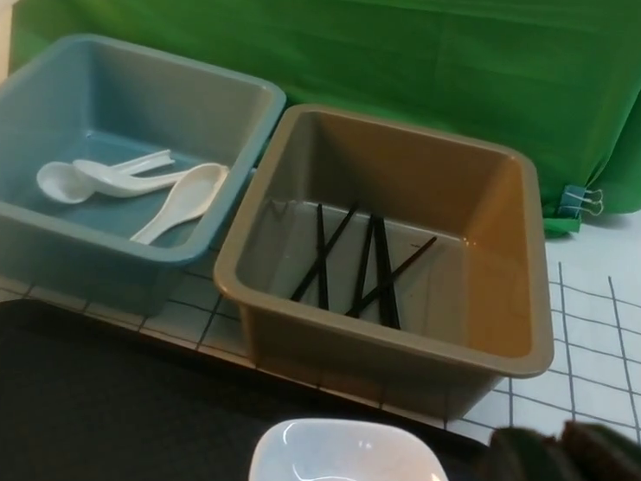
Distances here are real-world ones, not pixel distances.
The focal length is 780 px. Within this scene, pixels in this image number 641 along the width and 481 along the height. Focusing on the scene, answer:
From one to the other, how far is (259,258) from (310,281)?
3.02 inches

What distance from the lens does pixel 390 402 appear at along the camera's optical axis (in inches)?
22.85

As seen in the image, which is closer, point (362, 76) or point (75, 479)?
point (75, 479)

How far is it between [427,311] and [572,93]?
25.4 centimetres

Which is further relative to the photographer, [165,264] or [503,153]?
[503,153]

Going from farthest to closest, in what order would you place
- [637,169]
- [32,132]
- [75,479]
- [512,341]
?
1. [637,169]
2. [32,132]
3. [512,341]
4. [75,479]

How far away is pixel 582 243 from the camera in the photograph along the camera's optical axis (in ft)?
2.707

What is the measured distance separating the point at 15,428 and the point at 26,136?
0.301 m

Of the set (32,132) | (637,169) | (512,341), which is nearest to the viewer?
(512,341)

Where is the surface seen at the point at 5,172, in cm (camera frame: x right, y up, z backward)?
(-27.3, 5.9, -66.8)

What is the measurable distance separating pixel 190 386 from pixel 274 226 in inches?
7.01

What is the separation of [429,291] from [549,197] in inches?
7.76

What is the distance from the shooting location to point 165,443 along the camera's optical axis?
1.694ft

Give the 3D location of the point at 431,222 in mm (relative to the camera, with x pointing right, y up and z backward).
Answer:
(108, 17, -782)

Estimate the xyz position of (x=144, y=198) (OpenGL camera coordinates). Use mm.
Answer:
(-165, 40, -732)

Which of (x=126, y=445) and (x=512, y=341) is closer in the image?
(x=126, y=445)

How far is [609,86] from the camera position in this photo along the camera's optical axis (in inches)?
29.43

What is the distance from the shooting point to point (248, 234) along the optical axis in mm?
568

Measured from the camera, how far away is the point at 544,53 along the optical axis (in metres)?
0.740

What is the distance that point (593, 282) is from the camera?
30.38 inches

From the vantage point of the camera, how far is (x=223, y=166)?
2.392 ft

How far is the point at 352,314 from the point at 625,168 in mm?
355

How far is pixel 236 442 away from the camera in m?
0.529
